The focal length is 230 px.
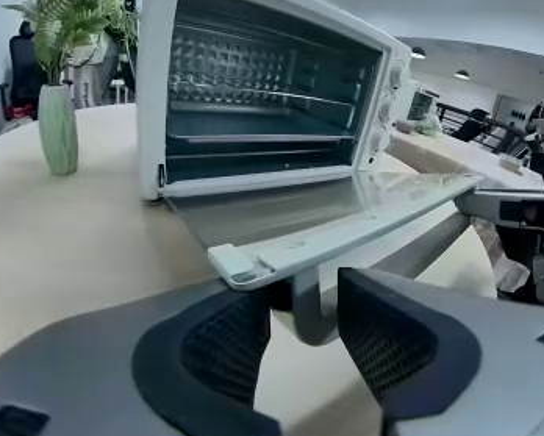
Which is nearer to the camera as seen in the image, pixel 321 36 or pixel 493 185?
pixel 321 36

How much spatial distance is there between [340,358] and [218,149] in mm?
269

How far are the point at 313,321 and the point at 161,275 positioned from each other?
0.166m

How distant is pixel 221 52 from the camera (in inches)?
15.46

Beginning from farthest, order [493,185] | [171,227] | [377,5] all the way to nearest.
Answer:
1. [377,5]
2. [493,185]
3. [171,227]

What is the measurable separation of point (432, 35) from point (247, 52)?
5.057 meters

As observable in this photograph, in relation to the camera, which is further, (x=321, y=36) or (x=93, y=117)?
(x=93, y=117)

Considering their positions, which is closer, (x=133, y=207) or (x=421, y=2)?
(x=133, y=207)

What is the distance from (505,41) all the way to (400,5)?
7.700 feet

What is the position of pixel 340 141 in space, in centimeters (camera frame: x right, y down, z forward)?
(12.5, -13.8, 40.4)

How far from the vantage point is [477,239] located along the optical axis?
33.6cm

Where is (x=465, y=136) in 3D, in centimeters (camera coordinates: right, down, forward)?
(275.0, -102.7, 257.1)

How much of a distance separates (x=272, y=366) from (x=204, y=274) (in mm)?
103

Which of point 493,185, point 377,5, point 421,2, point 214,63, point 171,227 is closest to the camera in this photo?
point 171,227

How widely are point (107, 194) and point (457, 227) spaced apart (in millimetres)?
414

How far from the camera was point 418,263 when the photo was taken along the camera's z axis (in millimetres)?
135

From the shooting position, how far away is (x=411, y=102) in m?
1.033

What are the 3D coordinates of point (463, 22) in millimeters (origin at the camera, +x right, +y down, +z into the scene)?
(3399, -3290, 2411)

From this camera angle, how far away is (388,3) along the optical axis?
3361 millimetres

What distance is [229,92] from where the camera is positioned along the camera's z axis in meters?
0.454

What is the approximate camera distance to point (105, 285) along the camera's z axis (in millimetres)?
197

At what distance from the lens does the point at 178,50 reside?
35.7 cm

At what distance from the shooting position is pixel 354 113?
1.230 ft
